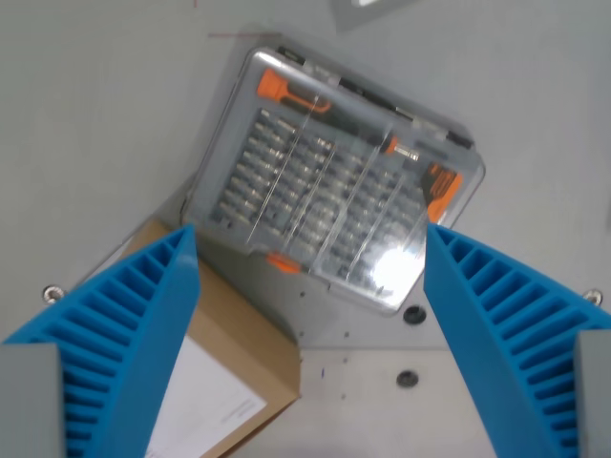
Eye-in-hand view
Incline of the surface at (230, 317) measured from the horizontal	89 degrees
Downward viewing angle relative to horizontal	67 degrees
